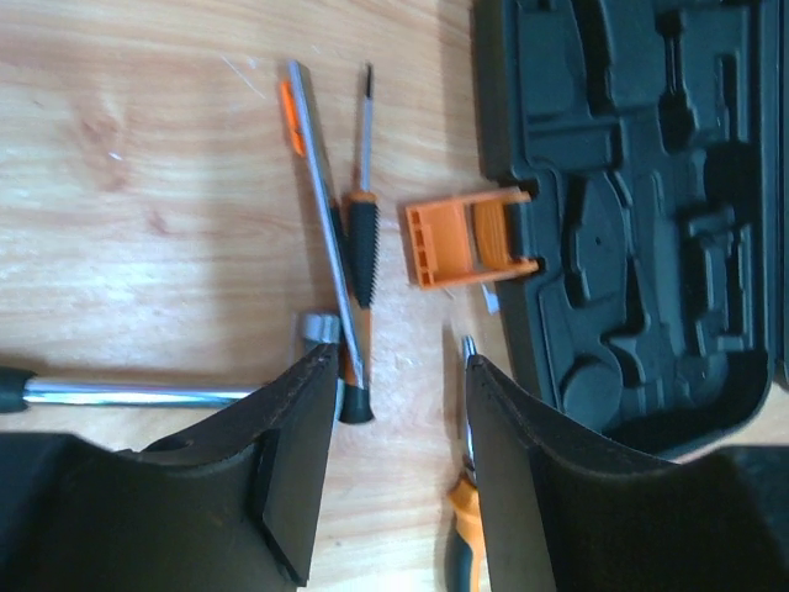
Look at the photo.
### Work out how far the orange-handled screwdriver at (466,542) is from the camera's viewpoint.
Roughly 223 mm from the viewpoint.

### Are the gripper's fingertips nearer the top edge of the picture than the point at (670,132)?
No.

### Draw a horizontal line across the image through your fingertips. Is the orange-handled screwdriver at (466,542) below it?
Yes.

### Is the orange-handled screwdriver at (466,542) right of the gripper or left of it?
I'm going with right.

